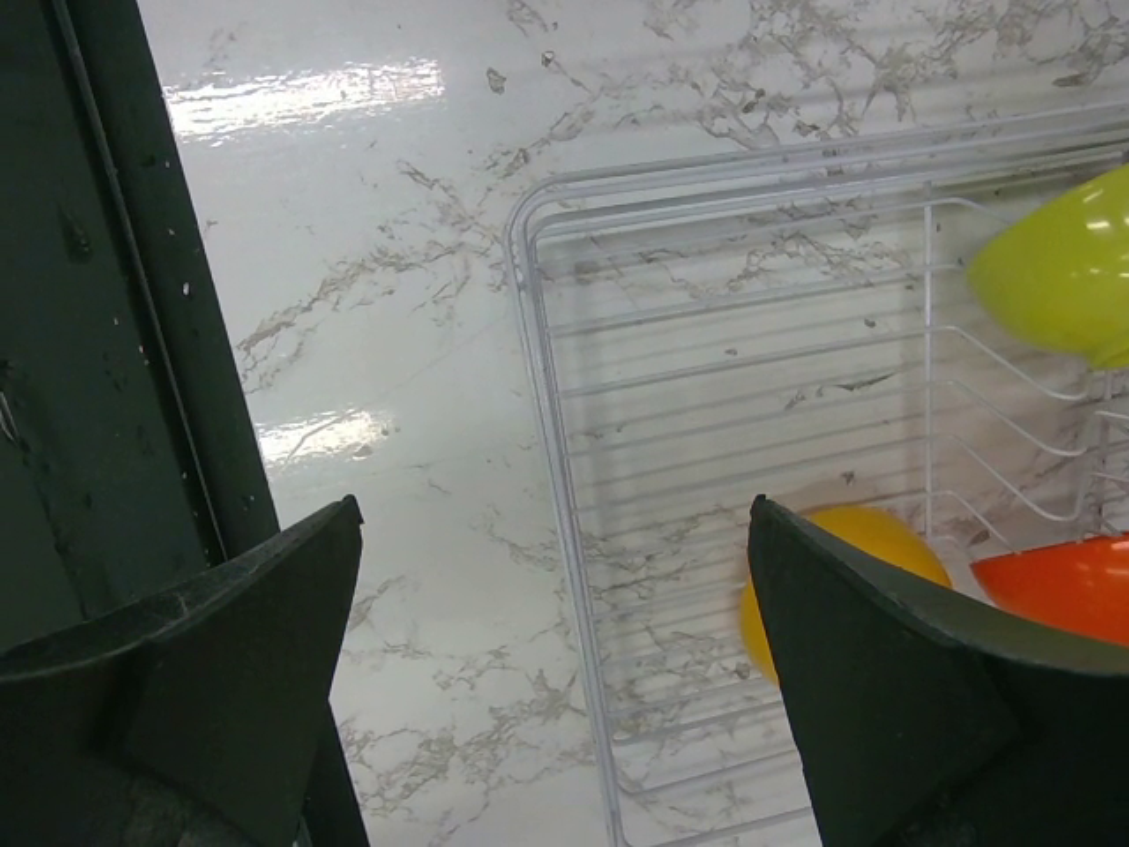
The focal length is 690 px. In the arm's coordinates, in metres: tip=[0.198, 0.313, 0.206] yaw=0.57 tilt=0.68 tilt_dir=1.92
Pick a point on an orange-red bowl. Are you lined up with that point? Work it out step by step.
Orange-red bowl: pixel (1068, 586)
Going straight down, the gripper lands at: (484, 389)
Error right in the image ~ 0.245 m
Error up in the image ~ -0.081 m
Image right, in the arm's axes = (cos(yaw), sin(yaw)) = (cos(0.57), sin(0.57)) = (0.842, 0.540)
Image up, in the arm's axes = (-sin(yaw), cos(yaw)) = (-0.540, 0.842)
Move = error right * image right + error up * image up = 0.245 * (0.842, 0.540) + (-0.081) * (-0.540, 0.842) = (0.250, 0.064) m
Target = tip + move = (0.198, 0.313) + (0.250, 0.064) = (0.448, 0.377) m
Length of the move = sqrt(0.250**2 + 0.064**2) = 0.258 m
Lined up (within 0.02 m)? 0.258 >= 0.02, so no
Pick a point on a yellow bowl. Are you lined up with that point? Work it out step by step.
Yellow bowl: pixel (1048, 277)
Going straight down, the gripper lands at: (484, 389)
Error right in the image ~ 0.223 m
Error up in the image ~ 0.051 m
Image right, in the arm's axes = (cos(yaw), sin(yaw)) = (cos(0.57), sin(0.57)) = (0.842, 0.540)
Image up, in the arm's axes = (-sin(yaw), cos(yaw)) = (-0.540, 0.842)
Move = error right * image right + error up * image up = 0.223 * (0.842, 0.540) + 0.051 * (-0.540, 0.842) = (0.160, 0.163) m
Target = tip + move = (0.198, 0.313) + (0.160, 0.163) = (0.358, 0.476) m
Length of the move = sqrt(0.160**2 + 0.163**2) = 0.228 m
Lined up (within 0.02 m)? 0.228 >= 0.02, so no
